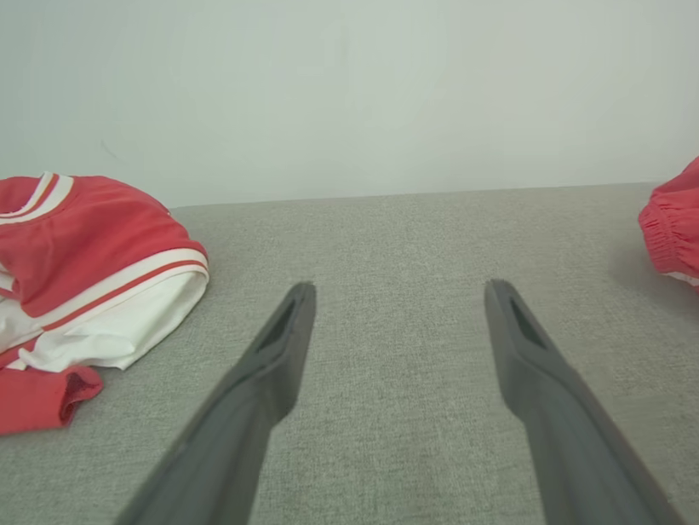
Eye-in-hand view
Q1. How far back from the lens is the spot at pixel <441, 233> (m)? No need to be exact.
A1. ~0.36 m

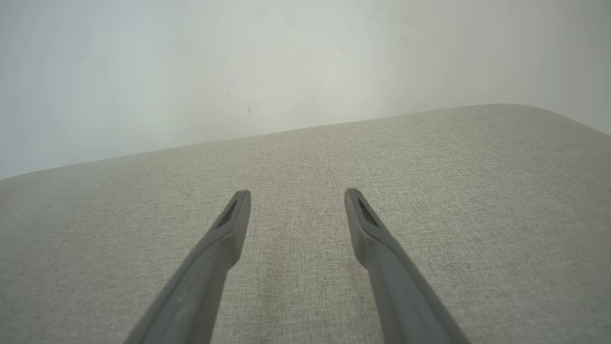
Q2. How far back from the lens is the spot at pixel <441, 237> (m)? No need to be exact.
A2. ~0.16 m

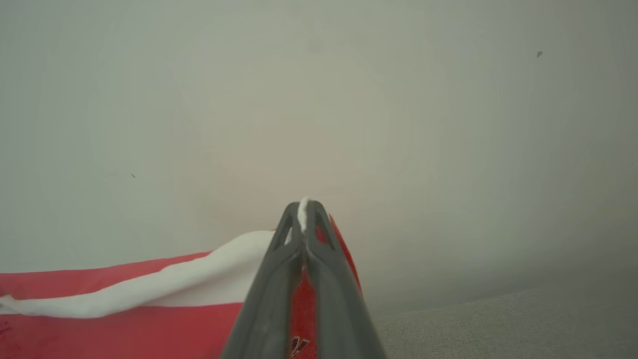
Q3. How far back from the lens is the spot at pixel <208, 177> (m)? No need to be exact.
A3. ~0.42 m

